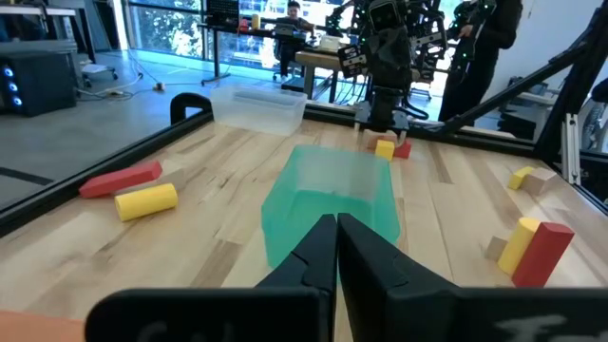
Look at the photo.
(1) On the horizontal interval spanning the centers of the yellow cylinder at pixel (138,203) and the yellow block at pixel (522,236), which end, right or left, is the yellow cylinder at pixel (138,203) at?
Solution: Left
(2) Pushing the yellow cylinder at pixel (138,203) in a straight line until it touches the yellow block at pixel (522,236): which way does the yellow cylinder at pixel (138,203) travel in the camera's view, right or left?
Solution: Right
